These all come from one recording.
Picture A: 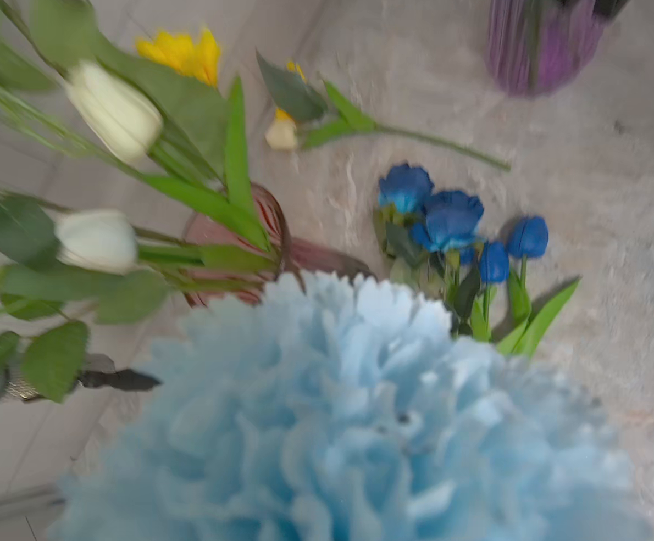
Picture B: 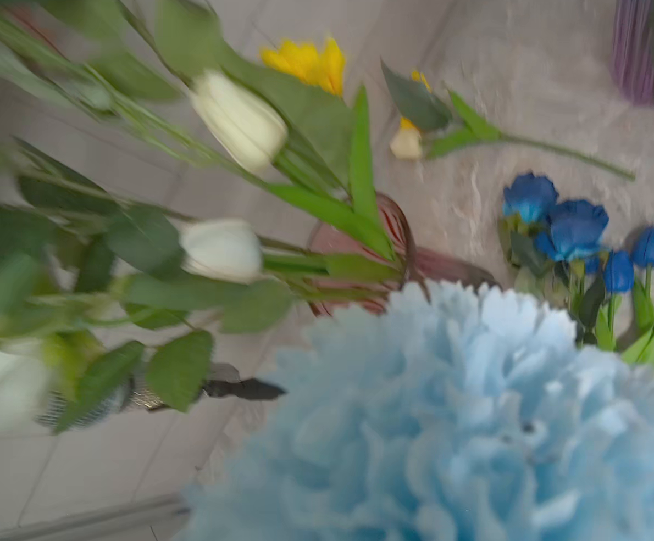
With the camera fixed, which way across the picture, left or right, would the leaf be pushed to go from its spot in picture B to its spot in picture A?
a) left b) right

a

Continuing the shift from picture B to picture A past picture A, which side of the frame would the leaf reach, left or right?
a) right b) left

b

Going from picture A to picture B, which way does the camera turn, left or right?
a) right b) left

b

